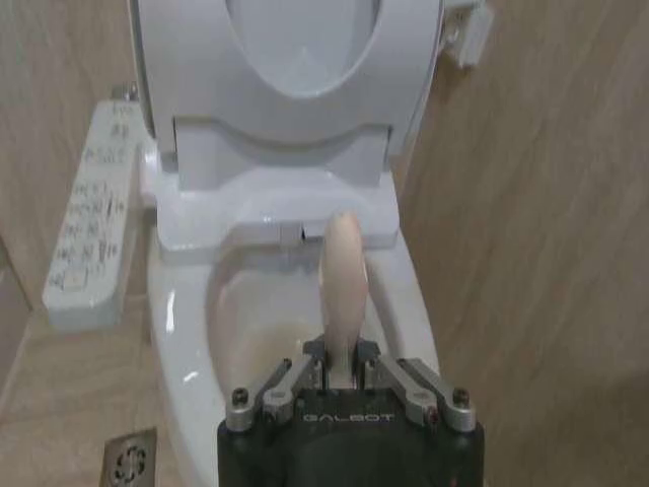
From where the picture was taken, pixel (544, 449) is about 654mm away.
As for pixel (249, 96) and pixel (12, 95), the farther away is pixel (12, 95).
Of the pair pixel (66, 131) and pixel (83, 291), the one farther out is pixel (66, 131).
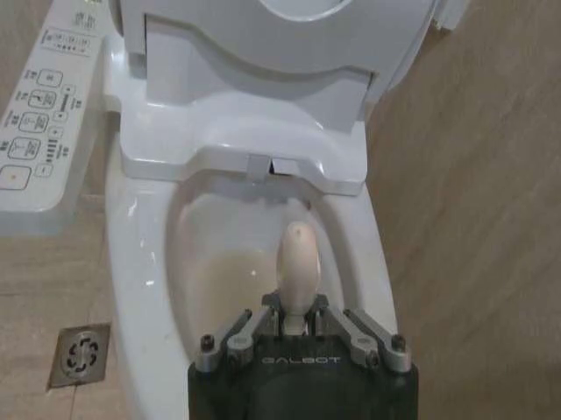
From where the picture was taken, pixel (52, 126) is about 282mm away.
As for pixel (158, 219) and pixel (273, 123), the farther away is pixel (273, 123).
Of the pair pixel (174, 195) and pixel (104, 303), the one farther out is pixel (104, 303).
